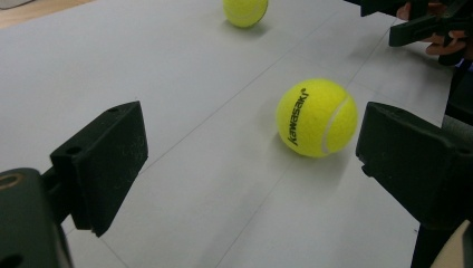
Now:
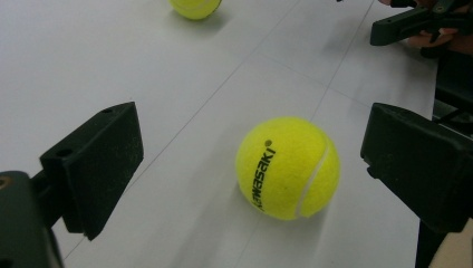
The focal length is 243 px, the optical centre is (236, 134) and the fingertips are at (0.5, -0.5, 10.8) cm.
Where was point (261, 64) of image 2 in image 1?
[295, 61]
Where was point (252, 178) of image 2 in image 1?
[290, 115]
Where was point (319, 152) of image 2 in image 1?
[342, 96]
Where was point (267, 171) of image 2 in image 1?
[302, 107]
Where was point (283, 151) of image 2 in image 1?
[314, 94]
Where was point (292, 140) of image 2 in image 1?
[322, 87]
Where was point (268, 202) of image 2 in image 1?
[301, 132]
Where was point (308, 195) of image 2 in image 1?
[332, 126]
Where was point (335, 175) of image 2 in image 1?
[353, 116]
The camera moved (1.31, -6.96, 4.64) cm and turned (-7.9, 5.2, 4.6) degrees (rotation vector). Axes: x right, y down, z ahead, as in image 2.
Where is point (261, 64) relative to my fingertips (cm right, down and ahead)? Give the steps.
Match in image 1: (295, 61)
Lens distortion: small
Corrected for the turn = (295, 61) rotated by (7.9, -5.2, -4.6) degrees = (267, 20)
Shift in y = 20 - 64 = -44 px
Pixels from centre = 20 - 134 = -114 px
Depth = (focal length * move down - pixels from centre * move ahead) / shift = (243 * (-6.96) - (-114) * 4.64) / (-44) = (-1691.28 - (-528.96)) / (-44) = -1162.32 / (-44) = 26.4 cm
Right of the camera = (x - centre x) * depth / focal length = (261 - 236) * 26.4 / 243 = 2.7 cm
Down from the camera = (y - centre y) * depth / focal length = (64 - 134) * 26.4 / 243 = -7.6 cm
Offset = (right, down, depth) - fingertips = (2.7, -7.6, 26.4) - (0.5, -0.5, 10.8) = (2.2, -7.1, 15.6) cm
Between the fingers? no
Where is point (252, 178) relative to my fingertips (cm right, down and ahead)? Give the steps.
Match in image 1: (290, 115)
Lens distortion: small
Corrected for the turn = (290, 115) rotated by (7.9, -5.2, -4.6) degrees = (265, 78)
Shift in y = 78 - 178 = -100 px
Pixels from centre = 78 - 134 = -56 px
Depth = (focal length * move down - pixels from centre * move ahead) / shift = (243 * (-6.96) - (-56) * 4.64) / (-100) = (-1691.28 - (-259.84)) / (-100) = -1431.44 / (-100) = 14.3 cm
Right of the camera = (x - centre x) * depth / focal length = (252 - 236) * 14.3 / 243 = 0.9 cm
Down from the camera = (y - centre y) * depth / focal length = (178 - 134) * 14.3 / 243 = 2.6 cm
Offset = (right, down, depth) - fingertips = (0.9, 2.6, 14.3) - (0.5, -0.5, 10.8) = (0.4, 3.1, 3.5) cm
Between the fingers? no
